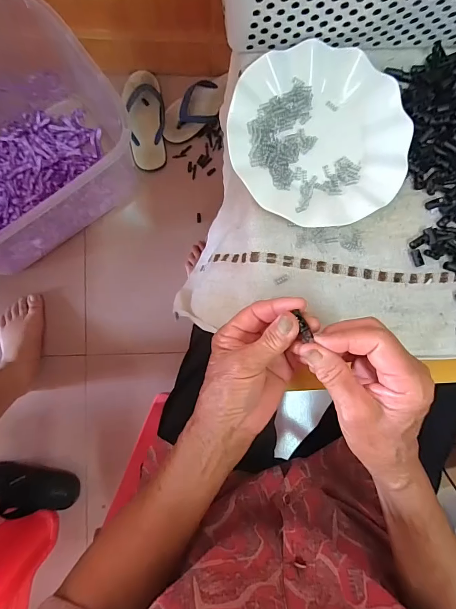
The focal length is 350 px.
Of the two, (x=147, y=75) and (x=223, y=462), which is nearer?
(x=223, y=462)

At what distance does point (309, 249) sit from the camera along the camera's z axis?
0.369m

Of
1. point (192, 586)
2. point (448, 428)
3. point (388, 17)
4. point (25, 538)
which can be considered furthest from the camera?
point (25, 538)

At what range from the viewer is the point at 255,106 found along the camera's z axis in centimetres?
35.5

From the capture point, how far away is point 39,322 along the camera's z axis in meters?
0.798

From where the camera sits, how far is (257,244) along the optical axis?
365mm

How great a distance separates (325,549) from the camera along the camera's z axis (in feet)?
1.001

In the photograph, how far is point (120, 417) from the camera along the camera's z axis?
858mm

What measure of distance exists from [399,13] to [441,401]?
1.403 ft

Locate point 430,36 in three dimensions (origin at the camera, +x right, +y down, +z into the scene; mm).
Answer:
(210, -278, 363)

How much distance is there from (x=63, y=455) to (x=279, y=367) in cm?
70.9

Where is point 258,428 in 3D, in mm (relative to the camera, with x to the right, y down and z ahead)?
(26, 109, 305)

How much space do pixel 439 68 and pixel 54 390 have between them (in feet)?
2.937

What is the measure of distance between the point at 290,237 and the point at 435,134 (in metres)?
0.186

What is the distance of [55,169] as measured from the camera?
79.4 centimetres

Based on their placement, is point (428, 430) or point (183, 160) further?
point (183, 160)

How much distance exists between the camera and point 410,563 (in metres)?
0.297

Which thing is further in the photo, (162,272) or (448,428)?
(162,272)

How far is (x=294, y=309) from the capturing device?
283mm

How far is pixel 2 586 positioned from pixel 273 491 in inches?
24.23

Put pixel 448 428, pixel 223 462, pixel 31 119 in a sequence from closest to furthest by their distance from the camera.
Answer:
pixel 223 462
pixel 448 428
pixel 31 119

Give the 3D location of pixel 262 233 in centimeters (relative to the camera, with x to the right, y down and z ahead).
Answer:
(3.6, -7.4, 36.5)

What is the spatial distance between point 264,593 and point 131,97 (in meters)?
0.941
